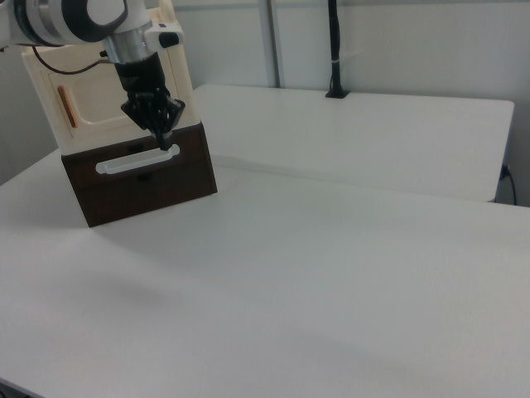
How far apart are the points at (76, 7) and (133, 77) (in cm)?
16.6
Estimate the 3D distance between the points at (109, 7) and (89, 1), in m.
0.03
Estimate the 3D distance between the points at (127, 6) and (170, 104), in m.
0.17
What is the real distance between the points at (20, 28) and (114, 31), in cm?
13.4
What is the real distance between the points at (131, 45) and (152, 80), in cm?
7.0
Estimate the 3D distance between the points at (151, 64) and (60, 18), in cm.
17.4
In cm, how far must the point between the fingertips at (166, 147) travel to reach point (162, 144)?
1.6
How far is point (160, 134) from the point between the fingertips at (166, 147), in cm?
3.5
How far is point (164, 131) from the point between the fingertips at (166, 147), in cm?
4.1
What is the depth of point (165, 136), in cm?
93.0
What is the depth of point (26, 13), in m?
0.72
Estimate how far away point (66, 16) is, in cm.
68.9
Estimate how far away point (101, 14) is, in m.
0.71
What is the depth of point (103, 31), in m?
0.73
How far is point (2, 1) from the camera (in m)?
0.72
